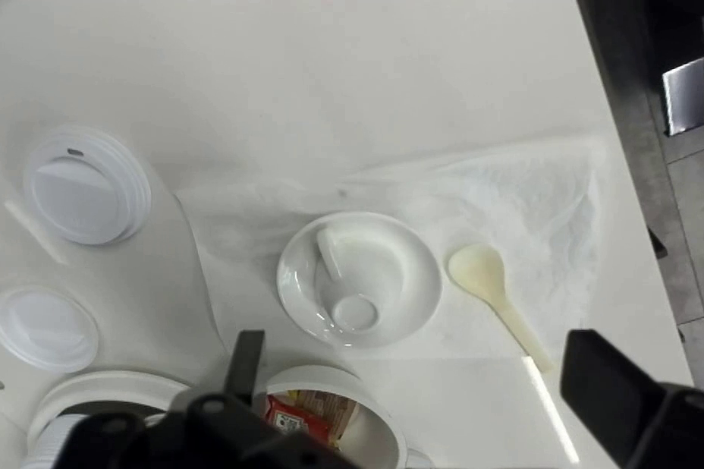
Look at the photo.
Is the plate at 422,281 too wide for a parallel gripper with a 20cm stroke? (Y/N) N
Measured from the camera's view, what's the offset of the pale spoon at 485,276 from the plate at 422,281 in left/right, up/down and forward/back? Right 4.4cm / up 0.4cm / back 0.4cm
